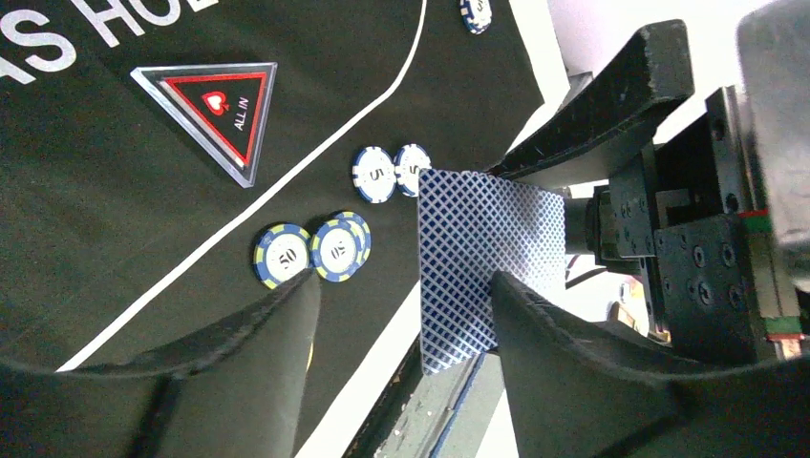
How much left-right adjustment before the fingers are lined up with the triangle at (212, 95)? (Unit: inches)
3.7 left

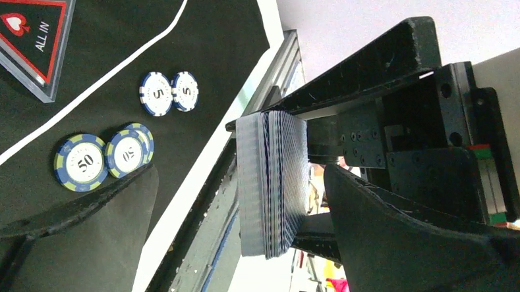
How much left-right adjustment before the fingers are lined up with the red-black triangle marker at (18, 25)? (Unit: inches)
4.7 left

